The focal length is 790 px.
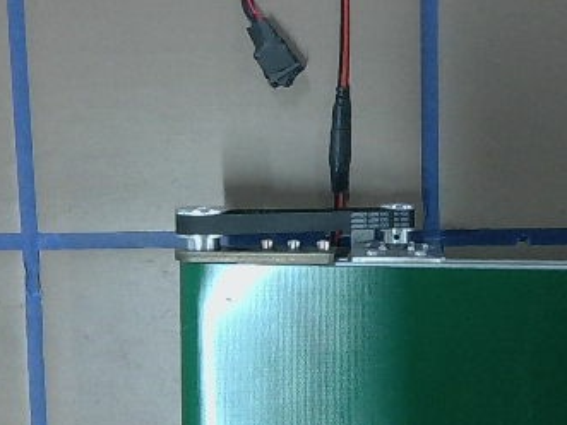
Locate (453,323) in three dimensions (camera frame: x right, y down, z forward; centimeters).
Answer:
(8.4, 5.5, 38.9)

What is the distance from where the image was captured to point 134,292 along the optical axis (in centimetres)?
48.5

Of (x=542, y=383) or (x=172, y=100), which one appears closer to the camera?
(x=542, y=383)

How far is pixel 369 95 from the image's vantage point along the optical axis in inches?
17.86

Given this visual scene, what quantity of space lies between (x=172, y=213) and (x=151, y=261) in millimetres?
31

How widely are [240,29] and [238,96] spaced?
1.50 inches

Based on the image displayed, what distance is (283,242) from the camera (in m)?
0.412

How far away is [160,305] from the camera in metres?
0.483

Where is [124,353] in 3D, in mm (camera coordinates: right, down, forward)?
(-94, 85, 489)

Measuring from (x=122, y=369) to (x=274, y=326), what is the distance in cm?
13.2

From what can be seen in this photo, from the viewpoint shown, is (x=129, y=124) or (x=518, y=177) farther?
(x=129, y=124)

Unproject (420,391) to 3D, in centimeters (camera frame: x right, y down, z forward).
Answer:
(6.9, 9.0, 39.4)

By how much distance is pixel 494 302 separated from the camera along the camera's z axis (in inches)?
15.17

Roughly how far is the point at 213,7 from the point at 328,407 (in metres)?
0.232

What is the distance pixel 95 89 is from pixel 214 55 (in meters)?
0.073

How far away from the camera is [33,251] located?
0.491 meters

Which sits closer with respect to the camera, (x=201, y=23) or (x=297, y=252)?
(x=297, y=252)

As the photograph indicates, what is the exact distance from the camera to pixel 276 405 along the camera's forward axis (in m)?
0.405

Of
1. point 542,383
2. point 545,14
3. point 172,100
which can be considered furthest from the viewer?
point 172,100

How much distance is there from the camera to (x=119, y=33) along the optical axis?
47.1cm

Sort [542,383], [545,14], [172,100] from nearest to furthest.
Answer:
[542,383], [545,14], [172,100]

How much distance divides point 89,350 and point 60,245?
2.56 inches

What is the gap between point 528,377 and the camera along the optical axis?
386mm
